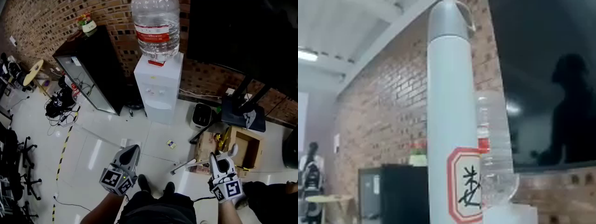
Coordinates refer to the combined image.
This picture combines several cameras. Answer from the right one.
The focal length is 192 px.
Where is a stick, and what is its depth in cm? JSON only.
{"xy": [450, 124], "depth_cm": 8.4}
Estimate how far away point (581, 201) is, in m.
0.748
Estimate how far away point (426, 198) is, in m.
1.209
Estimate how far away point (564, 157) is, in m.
0.470
